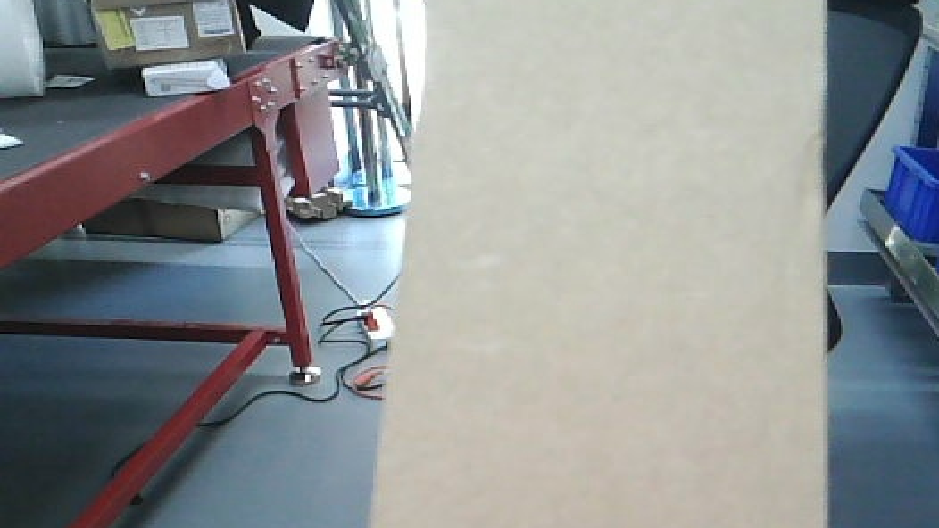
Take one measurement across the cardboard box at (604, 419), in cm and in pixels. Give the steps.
Actual span ~ 4.2 cm
Edge pixels: (382, 419), (825, 419)
Span in pixels = 825 - 382 = 443 px
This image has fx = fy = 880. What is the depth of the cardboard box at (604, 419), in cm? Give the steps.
Depth = focal length * actual span / span in pixels = 880 * 4.2 / 443 = 8.3 cm
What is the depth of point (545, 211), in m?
0.09
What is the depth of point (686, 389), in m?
0.08
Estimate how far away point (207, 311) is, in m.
2.85
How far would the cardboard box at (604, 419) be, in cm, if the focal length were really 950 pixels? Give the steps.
Depth = focal length * actual span / span in pixels = 950 * 4.2 / 443 = 9.0 cm
